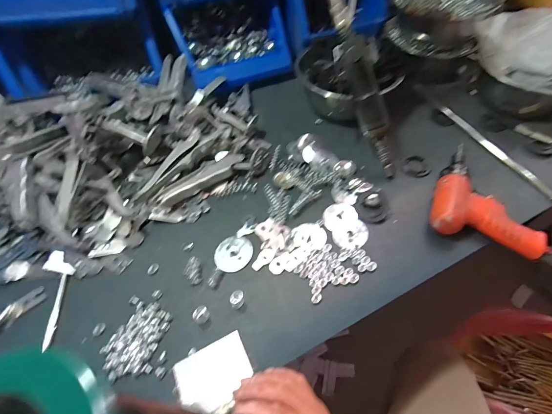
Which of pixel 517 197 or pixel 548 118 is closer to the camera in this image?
pixel 517 197

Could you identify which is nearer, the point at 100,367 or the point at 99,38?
the point at 100,367

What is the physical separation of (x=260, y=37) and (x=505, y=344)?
101.2 cm

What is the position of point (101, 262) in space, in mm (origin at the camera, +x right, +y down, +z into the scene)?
(-225, 73, 396)

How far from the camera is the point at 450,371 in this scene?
1.593 feet

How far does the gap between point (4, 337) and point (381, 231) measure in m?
0.469

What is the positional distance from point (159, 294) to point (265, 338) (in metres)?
0.142

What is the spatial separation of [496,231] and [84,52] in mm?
713

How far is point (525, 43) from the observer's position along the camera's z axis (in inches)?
18.55

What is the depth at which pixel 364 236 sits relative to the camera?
38.8cm

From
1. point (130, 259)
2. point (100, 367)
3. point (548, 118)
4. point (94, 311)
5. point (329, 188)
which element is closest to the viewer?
point (100, 367)

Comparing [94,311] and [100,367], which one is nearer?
[100,367]

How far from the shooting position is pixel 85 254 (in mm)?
397

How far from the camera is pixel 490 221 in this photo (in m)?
0.361

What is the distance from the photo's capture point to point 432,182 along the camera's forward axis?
0.432 m

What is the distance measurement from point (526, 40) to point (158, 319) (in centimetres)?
70.8

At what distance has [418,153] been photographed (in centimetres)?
47.0

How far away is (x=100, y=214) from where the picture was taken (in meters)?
0.431

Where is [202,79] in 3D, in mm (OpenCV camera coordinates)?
(-137, -240, 563)

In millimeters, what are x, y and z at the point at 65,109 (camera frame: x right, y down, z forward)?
(-247, -114, 364)

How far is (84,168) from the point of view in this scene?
0.395 m

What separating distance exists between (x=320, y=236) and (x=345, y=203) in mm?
70

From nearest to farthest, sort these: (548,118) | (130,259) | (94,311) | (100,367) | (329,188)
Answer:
(100,367), (94,311), (130,259), (329,188), (548,118)
